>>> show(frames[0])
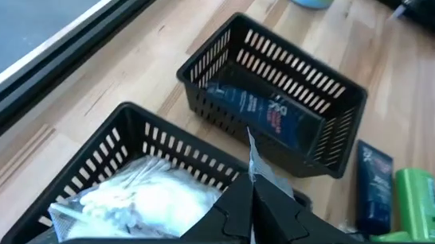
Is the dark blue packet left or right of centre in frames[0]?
right
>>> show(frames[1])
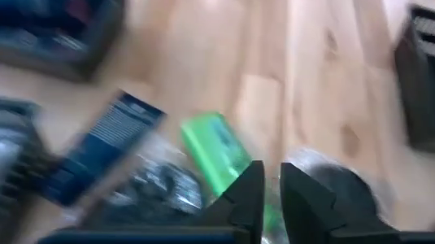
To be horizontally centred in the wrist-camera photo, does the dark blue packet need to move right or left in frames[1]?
right
